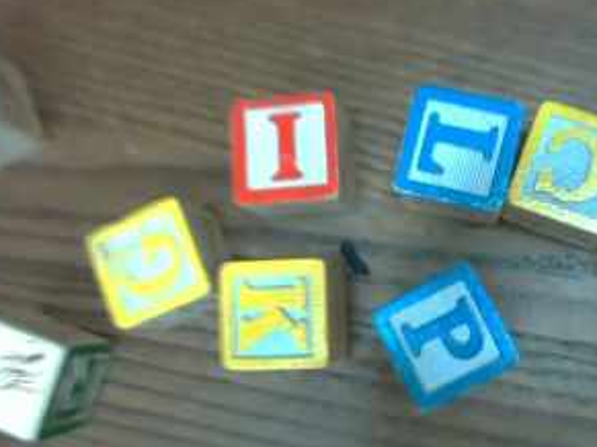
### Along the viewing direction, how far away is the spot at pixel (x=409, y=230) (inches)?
8.1 inches

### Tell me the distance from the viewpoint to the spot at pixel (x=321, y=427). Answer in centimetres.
20.4 centimetres

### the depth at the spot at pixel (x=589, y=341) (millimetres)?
188 millimetres

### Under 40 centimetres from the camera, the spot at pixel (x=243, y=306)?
Yes

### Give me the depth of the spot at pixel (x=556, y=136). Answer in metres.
0.168 metres

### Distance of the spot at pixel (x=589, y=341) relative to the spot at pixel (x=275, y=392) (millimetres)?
97 millimetres

